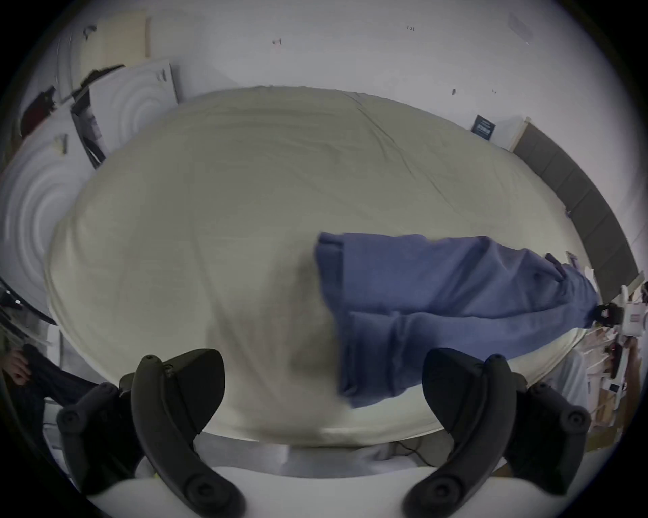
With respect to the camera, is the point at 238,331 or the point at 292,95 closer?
the point at 238,331

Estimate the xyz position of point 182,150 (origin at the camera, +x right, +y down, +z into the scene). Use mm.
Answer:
(-297, -230, 287)

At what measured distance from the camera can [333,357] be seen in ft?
0.493

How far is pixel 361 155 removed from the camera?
11.74 inches

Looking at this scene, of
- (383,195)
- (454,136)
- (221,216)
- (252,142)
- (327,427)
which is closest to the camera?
(327,427)

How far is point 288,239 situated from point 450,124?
101.3 centimetres

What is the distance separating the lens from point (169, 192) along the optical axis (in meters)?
0.224

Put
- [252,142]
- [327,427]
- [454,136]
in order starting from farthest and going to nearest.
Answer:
1. [454,136]
2. [252,142]
3. [327,427]

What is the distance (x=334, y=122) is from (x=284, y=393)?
1.636 ft

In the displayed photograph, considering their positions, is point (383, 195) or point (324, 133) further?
point (324, 133)

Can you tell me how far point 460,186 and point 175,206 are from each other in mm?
488

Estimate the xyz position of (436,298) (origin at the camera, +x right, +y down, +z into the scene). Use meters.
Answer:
(0.113, 0.039, 0.171)

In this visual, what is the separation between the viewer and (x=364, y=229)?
0.213m

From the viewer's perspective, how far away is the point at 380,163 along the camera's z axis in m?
0.290

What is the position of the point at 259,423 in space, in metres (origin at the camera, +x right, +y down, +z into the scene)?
(-0.058, 0.147, 0.123)

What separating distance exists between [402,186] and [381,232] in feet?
0.355

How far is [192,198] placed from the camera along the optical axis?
0.717ft

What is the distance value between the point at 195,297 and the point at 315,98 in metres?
0.706

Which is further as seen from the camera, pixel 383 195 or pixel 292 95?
pixel 292 95

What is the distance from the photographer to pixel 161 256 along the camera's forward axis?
174mm

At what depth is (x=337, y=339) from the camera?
15.6cm

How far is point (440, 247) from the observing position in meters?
0.197

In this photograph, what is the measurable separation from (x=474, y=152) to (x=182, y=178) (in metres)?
0.805
